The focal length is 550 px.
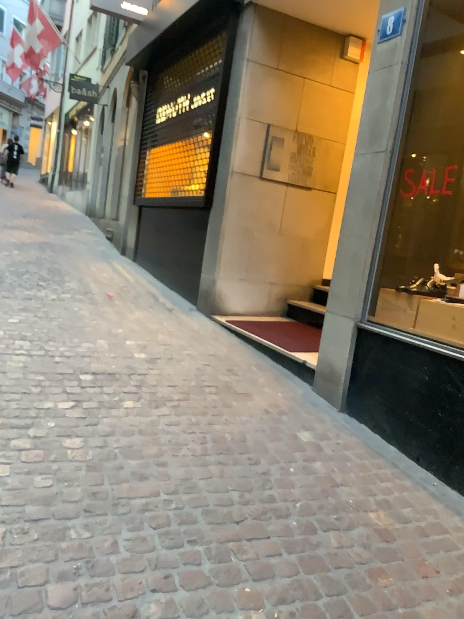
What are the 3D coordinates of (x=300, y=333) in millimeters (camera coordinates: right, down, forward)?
(606, 211, 4851)

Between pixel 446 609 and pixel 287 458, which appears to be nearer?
pixel 446 609

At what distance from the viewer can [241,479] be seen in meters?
2.43

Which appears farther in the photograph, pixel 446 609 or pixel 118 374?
pixel 118 374

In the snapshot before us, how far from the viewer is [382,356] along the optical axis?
3.18 meters

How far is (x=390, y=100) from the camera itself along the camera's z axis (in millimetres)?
3284

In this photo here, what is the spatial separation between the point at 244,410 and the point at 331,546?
1231 millimetres

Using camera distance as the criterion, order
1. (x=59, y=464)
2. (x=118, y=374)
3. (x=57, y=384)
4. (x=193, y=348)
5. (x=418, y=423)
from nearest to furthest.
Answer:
1. (x=59, y=464)
2. (x=418, y=423)
3. (x=57, y=384)
4. (x=118, y=374)
5. (x=193, y=348)

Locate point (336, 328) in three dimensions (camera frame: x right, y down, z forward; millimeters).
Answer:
(662, 119, 3484)

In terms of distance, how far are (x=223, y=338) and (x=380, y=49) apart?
246 cm

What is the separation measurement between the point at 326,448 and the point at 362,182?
1.62 m

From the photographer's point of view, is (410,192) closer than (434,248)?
Yes

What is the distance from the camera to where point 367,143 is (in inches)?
133

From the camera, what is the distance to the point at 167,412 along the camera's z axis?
9.88 feet

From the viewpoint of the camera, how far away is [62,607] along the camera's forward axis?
1583mm

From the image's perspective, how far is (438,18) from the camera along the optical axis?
3254mm

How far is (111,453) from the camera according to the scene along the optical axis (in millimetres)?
2476

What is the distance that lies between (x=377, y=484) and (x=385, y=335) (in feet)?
2.92

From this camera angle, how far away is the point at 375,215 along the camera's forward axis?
332 centimetres

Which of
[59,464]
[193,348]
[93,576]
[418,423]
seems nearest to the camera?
[93,576]

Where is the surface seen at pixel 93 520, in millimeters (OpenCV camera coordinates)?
(-499, 758, 1986)

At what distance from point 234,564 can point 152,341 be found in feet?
8.30

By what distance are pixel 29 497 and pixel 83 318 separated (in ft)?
8.47
